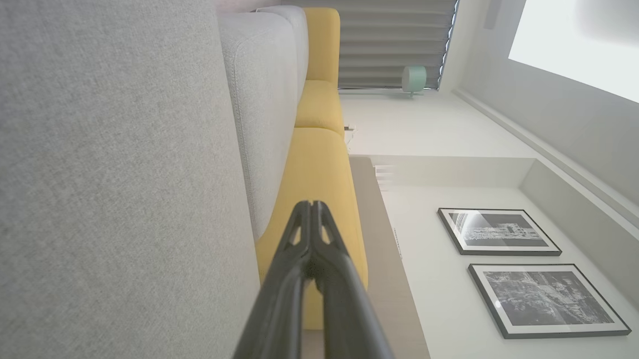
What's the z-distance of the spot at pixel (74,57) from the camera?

Depth: 13.0 cm.

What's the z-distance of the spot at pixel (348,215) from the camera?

Depth: 102.3 cm.

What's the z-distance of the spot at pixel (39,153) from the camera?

Depth: 11.4 cm.

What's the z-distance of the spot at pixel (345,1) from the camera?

Depth: 321.9 cm.

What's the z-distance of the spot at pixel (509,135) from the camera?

Depth: 246.8 cm.

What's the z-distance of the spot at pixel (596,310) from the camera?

Depth: 128.1 cm.

